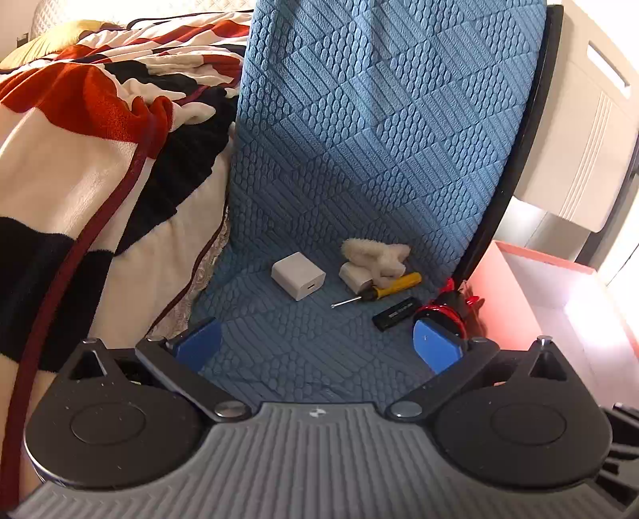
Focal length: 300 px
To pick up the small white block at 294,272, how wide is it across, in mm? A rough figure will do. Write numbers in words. Fifty-eight millimetres.
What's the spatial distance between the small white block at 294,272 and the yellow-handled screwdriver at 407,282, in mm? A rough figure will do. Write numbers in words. One hundred sixty-eight millimetres.
